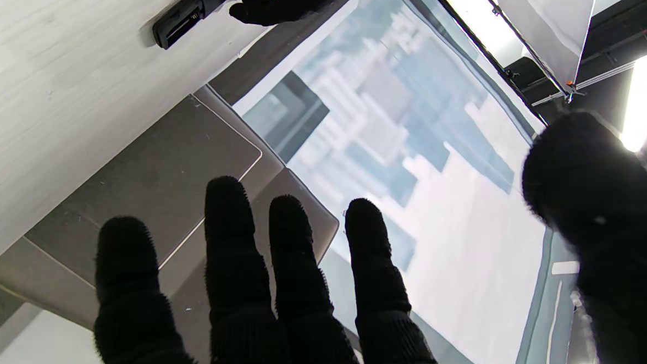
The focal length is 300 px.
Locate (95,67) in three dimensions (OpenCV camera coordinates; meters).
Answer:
(-0.194, -0.097, 0.259)

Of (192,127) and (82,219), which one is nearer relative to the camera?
(82,219)

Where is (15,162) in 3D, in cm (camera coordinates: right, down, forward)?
(-26.2, -1.7, 25.5)

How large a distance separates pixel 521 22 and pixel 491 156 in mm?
1002

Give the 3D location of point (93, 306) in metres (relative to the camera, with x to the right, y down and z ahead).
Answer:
(-0.320, 0.173, 0.414)

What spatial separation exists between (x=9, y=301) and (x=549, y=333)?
121.5 cm

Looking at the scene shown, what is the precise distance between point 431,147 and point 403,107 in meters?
0.132

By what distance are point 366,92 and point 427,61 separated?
0.259 metres

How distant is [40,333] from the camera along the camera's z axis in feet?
1.294

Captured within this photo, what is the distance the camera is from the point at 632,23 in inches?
129.70

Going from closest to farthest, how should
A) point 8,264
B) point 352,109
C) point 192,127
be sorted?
point 8,264 → point 192,127 → point 352,109

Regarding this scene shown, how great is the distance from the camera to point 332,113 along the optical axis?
2.273 feet

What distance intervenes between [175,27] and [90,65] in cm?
8.8

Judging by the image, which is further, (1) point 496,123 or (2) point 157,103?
(1) point 496,123

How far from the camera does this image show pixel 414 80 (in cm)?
82.7

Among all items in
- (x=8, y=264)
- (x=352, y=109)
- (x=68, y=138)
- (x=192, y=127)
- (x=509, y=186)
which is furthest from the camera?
(x=509, y=186)

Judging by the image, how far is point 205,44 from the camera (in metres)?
0.411

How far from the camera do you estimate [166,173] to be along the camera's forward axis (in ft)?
1.612

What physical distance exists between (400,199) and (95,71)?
615mm

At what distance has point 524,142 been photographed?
3.267 feet

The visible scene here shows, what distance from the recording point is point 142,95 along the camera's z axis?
0.362 metres

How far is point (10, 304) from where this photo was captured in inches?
15.13

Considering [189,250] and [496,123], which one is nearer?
[189,250]
